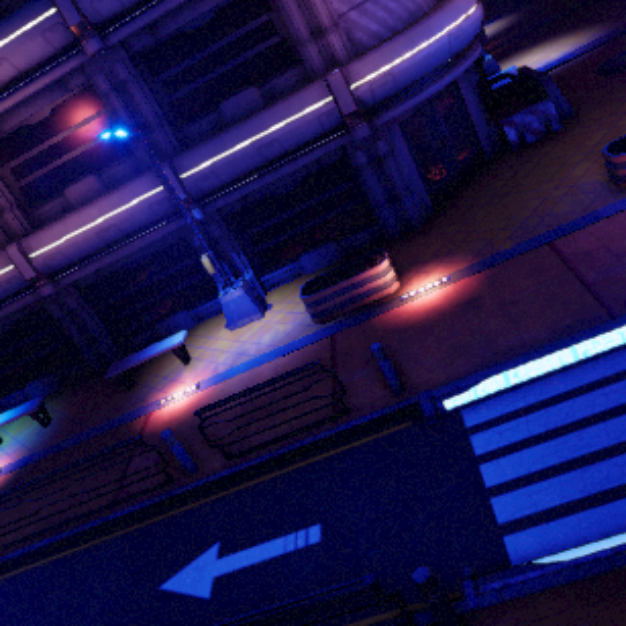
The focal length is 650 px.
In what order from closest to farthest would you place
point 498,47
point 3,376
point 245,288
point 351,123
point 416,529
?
point 416,529, point 351,123, point 245,288, point 3,376, point 498,47

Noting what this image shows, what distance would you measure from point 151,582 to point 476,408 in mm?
6127

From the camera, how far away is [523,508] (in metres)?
8.67

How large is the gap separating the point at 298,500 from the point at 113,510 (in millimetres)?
4371

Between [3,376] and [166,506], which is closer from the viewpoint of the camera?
[166,506]

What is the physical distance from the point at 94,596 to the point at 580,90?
786 inches

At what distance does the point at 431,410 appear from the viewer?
11.1 m

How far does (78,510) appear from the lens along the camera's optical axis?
532 inches

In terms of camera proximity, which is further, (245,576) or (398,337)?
(398,337)

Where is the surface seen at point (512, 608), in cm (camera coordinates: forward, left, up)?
(732, -219, -328)

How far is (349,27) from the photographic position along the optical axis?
1609 centimetres

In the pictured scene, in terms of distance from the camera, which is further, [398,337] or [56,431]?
[56,431]

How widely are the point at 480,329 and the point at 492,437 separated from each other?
9.27ft

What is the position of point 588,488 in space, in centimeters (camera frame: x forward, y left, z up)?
(848, -348, -224)

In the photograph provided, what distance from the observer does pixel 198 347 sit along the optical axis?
18.1 m

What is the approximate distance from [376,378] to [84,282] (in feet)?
34.4

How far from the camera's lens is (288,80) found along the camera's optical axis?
655 inches

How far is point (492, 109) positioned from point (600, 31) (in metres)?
6.21

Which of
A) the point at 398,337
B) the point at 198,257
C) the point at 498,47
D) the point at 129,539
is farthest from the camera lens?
the point at 498,47

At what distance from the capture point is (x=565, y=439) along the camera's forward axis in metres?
9.35

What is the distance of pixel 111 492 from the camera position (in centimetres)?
1285

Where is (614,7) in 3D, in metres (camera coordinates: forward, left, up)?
(28.54, -12.72, 12.97)

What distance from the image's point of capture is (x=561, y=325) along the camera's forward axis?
11.3 meters
